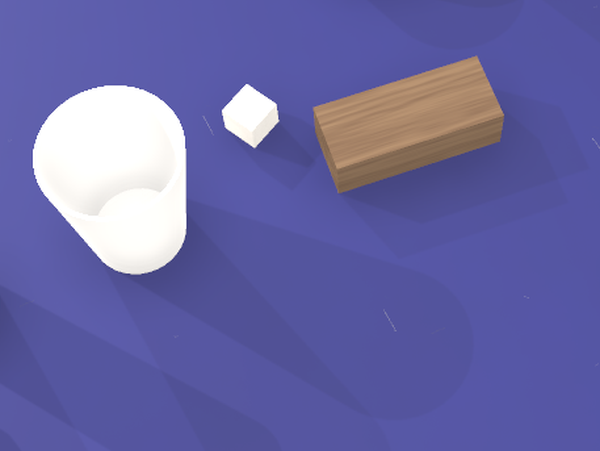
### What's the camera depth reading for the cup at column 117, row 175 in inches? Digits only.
36.1

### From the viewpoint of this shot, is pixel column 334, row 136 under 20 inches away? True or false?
False

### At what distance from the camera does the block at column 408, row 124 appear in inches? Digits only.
35.8

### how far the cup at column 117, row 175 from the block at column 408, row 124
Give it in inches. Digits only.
7.6

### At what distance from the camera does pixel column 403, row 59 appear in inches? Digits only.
38.2

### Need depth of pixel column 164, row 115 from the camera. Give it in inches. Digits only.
33.1

